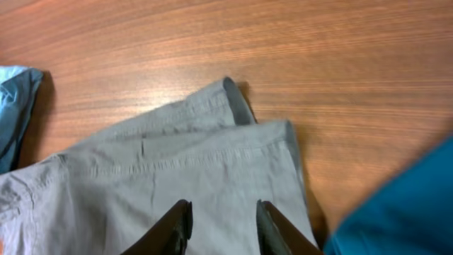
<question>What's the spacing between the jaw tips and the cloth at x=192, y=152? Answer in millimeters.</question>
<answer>176 millimeters</answer>
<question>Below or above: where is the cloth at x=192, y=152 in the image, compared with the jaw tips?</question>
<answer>above</answer>
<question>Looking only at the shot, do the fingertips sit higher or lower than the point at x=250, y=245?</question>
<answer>higher</answer>
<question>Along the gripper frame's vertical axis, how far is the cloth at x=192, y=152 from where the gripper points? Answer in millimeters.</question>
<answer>67 millimeters down</answer>
